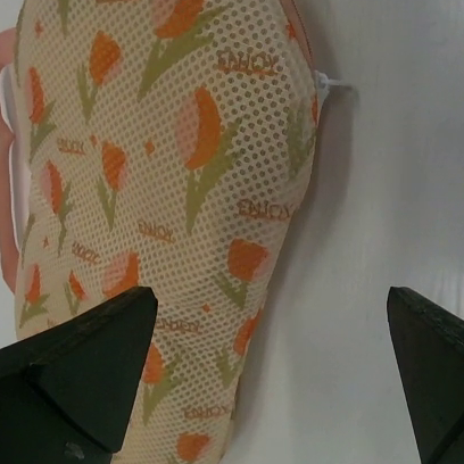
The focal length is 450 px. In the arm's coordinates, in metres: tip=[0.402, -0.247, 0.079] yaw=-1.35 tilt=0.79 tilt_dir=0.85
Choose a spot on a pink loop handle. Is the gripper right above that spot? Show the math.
Pink loop handle: pixel (2, 90)
Going straight down, the gripper lands at: (345, 245)
Error right in the picture ≈ -0.239 m
Error up in the picture ≈ 0.076 m
Picture right, in the arm's axes = (cos(yaw), sin(yaw)) = (cos(-1.35), sin(-1.35)) = (0.219, -0.976)
Picture up, in the arm's axes = (-sin(yaw), cos(yaw)) = (0.976, 0.219)
Move = error right × picture right + error up × picture up = -0.239 × (0.219, -0.976) + 0.076 × (0.976, 0.219) = (0.022, 0.250) m
New position = tip + move = (0.402, -0.247) + (0.022, 0.250) = (0.424, 0.003) m
Length of the move = √(0.022² + 0.250²) = 0.251 m
Lined up (within 0.02 m)? 0.251 ≥ 0.02, so no
